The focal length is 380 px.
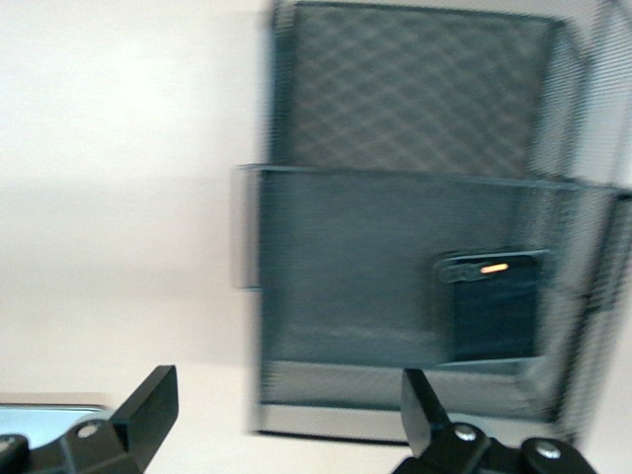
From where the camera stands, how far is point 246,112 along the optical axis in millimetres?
369

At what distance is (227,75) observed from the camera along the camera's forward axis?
0.360m

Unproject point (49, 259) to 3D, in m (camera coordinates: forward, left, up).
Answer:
(0.415, 0.295, -0.023)

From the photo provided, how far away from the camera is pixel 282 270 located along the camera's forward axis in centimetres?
40.1

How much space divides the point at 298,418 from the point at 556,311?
0.224m

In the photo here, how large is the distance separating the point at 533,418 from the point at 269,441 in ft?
1.011

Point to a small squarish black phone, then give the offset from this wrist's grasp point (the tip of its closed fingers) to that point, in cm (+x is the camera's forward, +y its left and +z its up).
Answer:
(494, 309), offset (10.1, -13.3, 1.0)

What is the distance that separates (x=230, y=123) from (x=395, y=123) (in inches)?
6.28

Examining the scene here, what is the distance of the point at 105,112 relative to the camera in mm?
372

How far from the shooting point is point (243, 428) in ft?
1.539

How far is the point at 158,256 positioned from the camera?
411 mm

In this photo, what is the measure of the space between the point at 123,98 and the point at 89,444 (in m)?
0.353

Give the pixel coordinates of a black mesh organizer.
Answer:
(395,89)

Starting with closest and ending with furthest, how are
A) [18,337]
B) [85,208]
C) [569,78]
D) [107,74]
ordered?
1. [569,78]
2. [107,74]
3. [85,208]
4. [18,337]

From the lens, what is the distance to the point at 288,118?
0.366 meters

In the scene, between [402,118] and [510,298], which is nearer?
[510,298]

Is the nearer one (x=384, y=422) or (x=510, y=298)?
(x=510, y=298)

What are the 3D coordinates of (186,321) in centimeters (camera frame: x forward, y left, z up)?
(43.1, 15.0, -9.4)

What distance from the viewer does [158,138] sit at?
0.377 metres
